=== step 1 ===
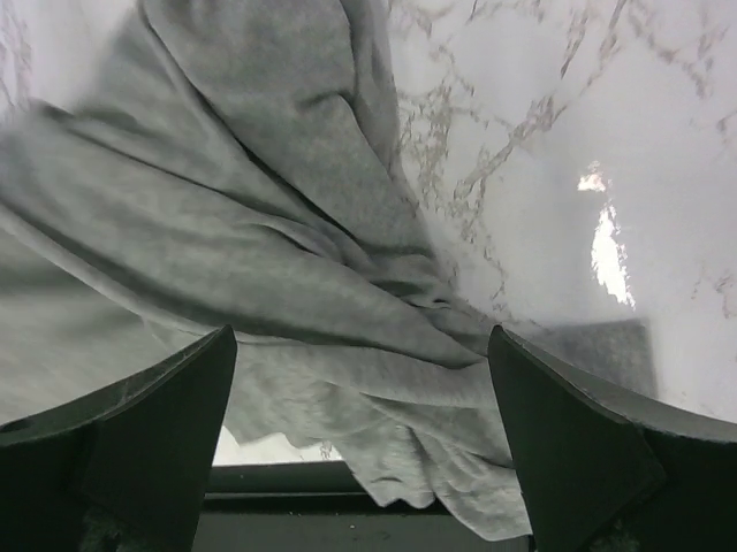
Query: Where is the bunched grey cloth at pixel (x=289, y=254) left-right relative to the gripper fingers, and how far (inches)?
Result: Centering the tool tip on the bunched grey cloth at pixel (x=289, y=254) calls for a sideways translation of 1.2 inches left.
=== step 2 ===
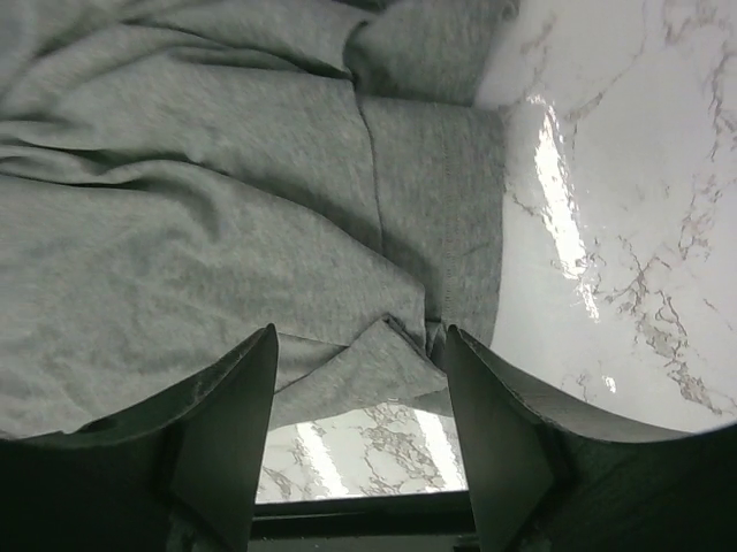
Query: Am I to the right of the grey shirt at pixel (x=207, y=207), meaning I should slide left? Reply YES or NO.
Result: YES
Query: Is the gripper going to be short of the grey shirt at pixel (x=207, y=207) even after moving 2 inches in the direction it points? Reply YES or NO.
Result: YES
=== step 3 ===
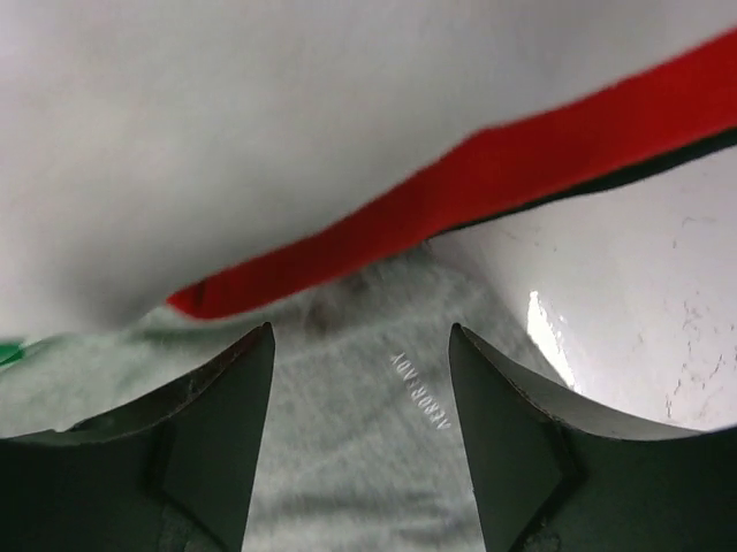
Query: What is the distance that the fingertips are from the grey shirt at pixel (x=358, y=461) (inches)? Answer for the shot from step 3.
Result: The gap between the jaw tips and the grey shirt at pixel (x=358, y=461) is about 2.9 inches.
